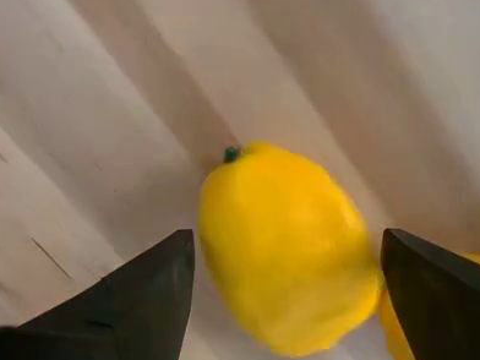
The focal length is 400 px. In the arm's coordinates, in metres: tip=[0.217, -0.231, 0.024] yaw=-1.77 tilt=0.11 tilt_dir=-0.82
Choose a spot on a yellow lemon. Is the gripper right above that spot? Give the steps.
Yellow lemon: at (287, 251)
Going straight down, the gripper lands at: (297, 246)
Offset right in the picture ≈ -0.003 m
Offset up in the picture ≈ 0.001 m
Picture right, in the arm's axes = (cos(yaw), sin(yaw)) = (cos(-1.77), sin(-1.77)) = (-0.198, -0.980)
Picture up, in the arm's axes = (-sin(yaw), cos(yaw)) = (0.980, -0.198)
Move = offset right * picture right + offset up * picture up = -0.003 * (-0.198, -0.980) + 0.001 * (0.980, -0.198) = (0.002, 0.003) m
Target = tip + move = (0.217, -0.231) + (0.002, 0.003) = (0.219, -0.228) m
Length of the move = sqrt(0.002^2 + 0.003^2) = 0.004 m
Lined up (within 0.02 m)? 0.004 < 0.02, so yes
